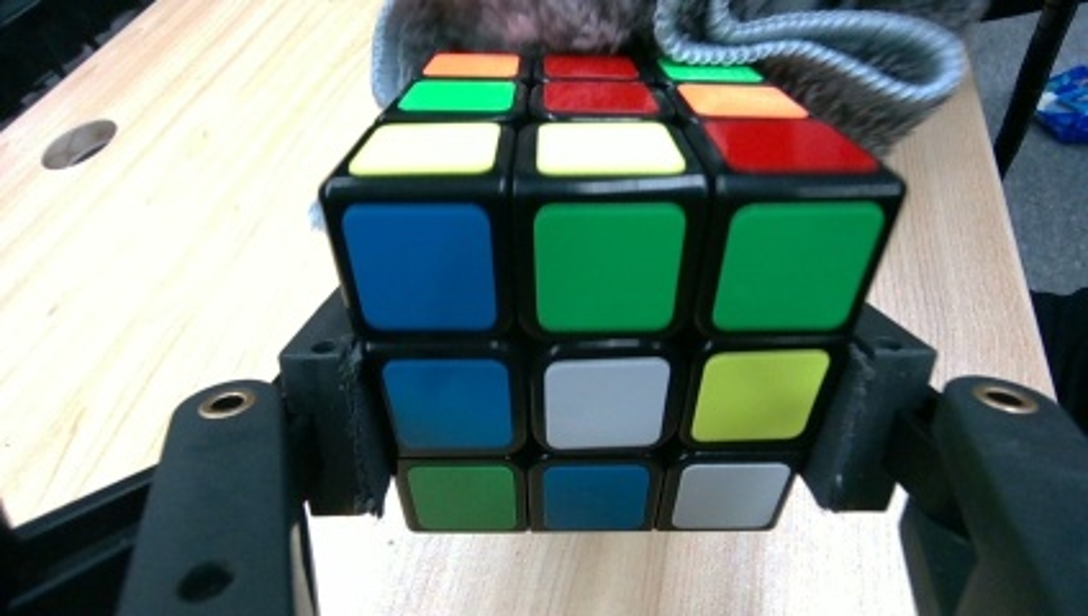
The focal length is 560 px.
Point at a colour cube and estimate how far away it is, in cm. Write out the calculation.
Position in the image: (609, 224)
Endpoints: (342, 292), (863, 292)
Span in the image = 863 - 342 = 521 px
True span ~ 6.4 cm
Distance from the camera = focal length * true span / span in the image = 560 * 6.4 / 521 = 6.9 cm
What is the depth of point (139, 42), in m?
0.441
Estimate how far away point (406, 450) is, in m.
0.085
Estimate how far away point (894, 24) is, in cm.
10.2
